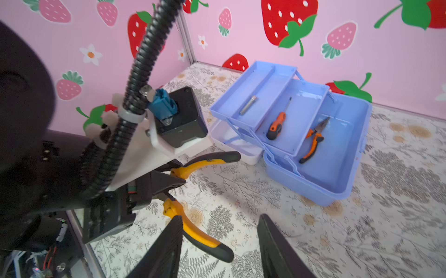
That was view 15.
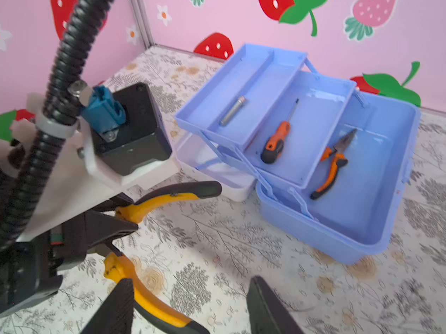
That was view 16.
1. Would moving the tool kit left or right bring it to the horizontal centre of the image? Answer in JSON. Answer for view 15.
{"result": "left"}
